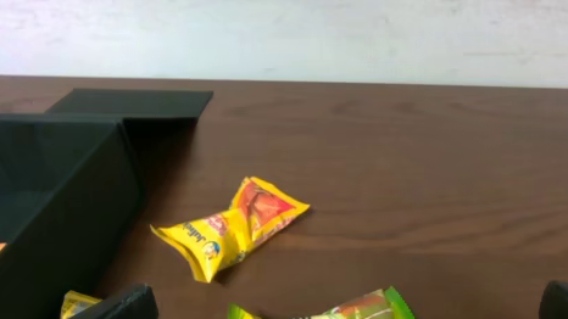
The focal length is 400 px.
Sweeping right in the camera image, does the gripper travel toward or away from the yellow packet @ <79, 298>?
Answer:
away from
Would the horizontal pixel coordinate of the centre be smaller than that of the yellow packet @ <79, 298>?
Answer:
no
